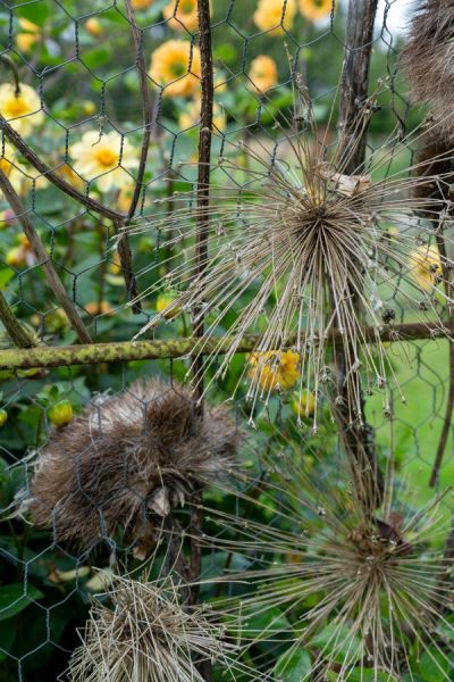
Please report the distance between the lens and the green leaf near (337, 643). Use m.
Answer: 1.35 m.
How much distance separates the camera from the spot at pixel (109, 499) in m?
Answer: 1.34 m.
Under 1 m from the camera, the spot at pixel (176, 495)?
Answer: No.
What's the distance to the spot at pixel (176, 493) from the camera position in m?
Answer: 1.35 m.
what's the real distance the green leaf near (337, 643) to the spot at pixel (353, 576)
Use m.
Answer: 0.07 m.
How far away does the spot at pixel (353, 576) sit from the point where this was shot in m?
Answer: 1.39 m.
